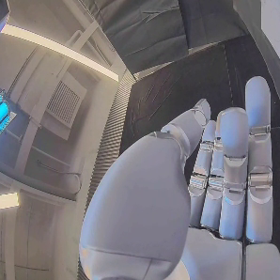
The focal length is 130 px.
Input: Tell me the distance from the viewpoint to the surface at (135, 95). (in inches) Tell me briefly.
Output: Looks like 56.1 inches.
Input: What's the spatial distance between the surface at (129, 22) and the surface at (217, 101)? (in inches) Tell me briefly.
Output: 38.7 inches
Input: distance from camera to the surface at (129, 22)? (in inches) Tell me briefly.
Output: Maybe 41.2 inches.
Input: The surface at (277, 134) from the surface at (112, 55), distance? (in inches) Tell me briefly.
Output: Roughly 111.7 inches in a straight line.
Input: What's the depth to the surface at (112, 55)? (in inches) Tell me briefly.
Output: 98.2 inches, roughly.
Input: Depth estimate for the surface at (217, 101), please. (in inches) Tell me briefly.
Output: It's 28.4 inches away.
